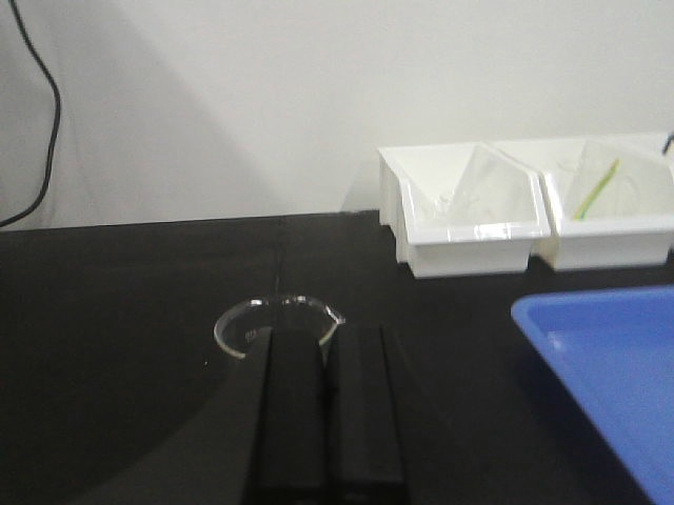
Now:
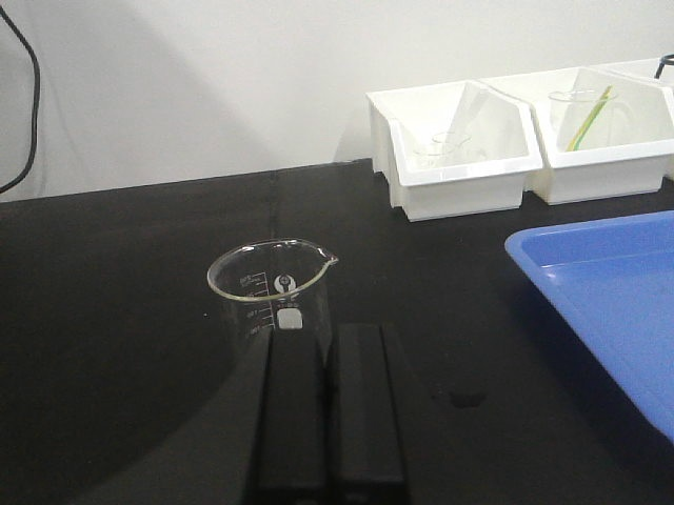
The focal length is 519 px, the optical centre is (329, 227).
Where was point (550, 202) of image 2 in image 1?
[556, 269]
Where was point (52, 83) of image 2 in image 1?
[72, 118]
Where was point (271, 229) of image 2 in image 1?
[276, 278]
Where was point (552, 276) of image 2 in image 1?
[557, 344]
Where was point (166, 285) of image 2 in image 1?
[168, 329]
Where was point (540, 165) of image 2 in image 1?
[548, 232]
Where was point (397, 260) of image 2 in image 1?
[402, 318]
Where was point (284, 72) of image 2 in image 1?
[299, 122]
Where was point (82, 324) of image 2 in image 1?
[81, 364]
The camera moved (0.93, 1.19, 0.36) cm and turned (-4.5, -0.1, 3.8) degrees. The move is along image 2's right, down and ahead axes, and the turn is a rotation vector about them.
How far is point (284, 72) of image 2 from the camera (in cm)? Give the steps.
In image 1: (299, 122)
Lens distortion: small
Without the rotation = (299, 122) rotated by (4.5, 0.1, -3.8) degrees = (291, 81)
Shift in y = 81 - 72 = 9 px, too small to triangulate
Estimated depth ≈ 77.0 cm
